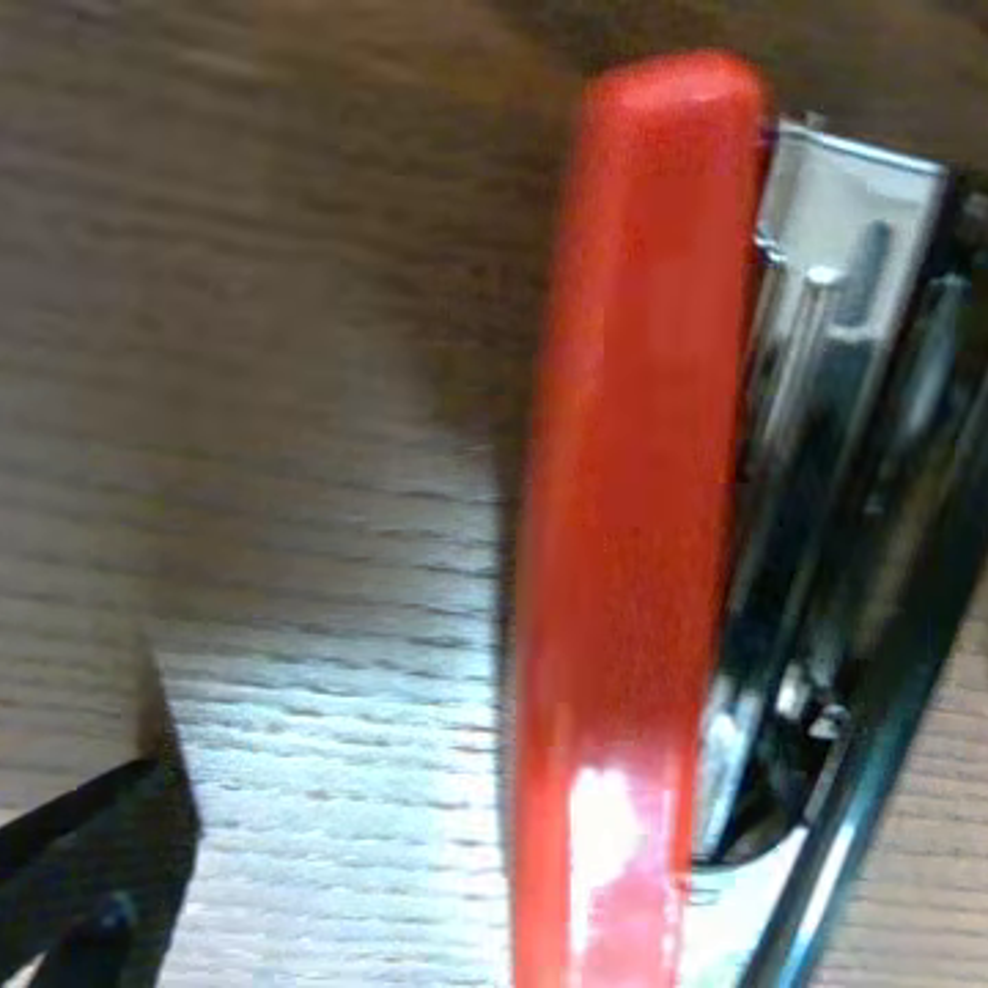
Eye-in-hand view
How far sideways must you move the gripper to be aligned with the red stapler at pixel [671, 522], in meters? Right 0.006 m.
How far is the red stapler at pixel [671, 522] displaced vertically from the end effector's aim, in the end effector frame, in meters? Up 0.040 m.
